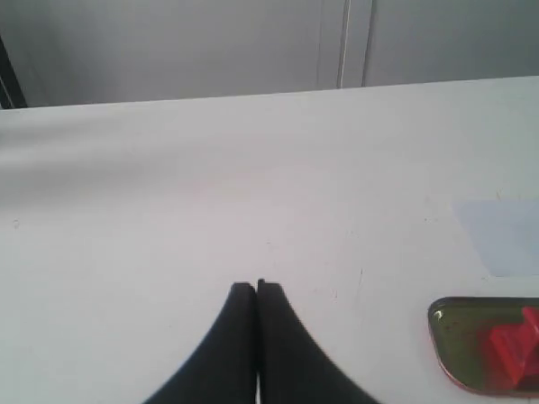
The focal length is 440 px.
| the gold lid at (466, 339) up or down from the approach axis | Down |
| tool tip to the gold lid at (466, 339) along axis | 19.1 centimetres |
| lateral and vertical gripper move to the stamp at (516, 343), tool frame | 19.7 centimetres to the right, 14.7 centimetres down |
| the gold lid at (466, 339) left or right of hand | Right |
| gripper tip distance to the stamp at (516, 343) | 30.0 centimetres |
